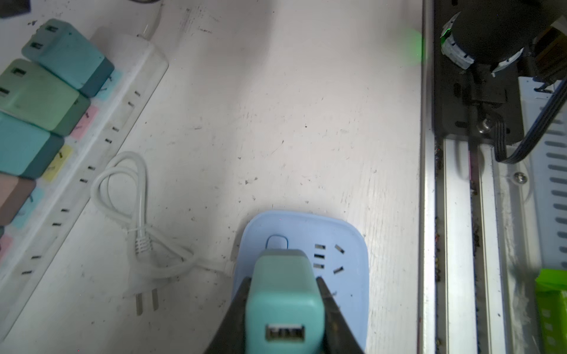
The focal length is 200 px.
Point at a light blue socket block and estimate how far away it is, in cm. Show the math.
Pixel: (58, 47)
Edges: (56, 75), (83, 37)
Size in pixels = √((83 − 56)² + (75 − 37)²) = 47 px
True size ≈ 3.9 cm
Distance = focal length × true size / size in pixels = 200 × 3.9 / 47 = 16.6 cm
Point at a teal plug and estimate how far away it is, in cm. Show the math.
Pixel: (284, 326)
Edges: (247, 301), (322, 301)
Size in pixels = 322 − 247 = 75 px
True size ≈ 2.4 cm
Distance = focal length × true size / size in pixels = 200 × 2.4 / 75 = 6.4 cm
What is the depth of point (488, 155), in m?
0.186
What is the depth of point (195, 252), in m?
0.184
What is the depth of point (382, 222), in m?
0.179
